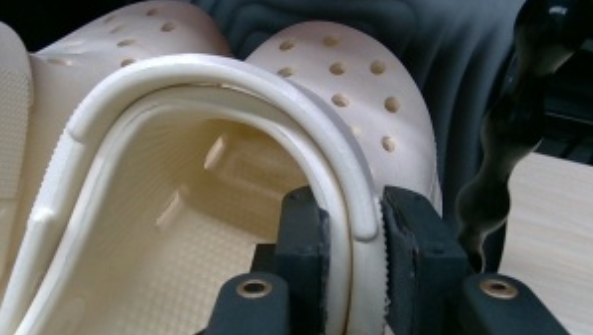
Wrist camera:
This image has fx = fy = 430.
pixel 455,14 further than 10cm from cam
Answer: Yes
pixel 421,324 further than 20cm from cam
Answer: No
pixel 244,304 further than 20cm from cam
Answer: No
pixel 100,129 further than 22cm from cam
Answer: No
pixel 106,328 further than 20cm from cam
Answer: No
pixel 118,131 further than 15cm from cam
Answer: No
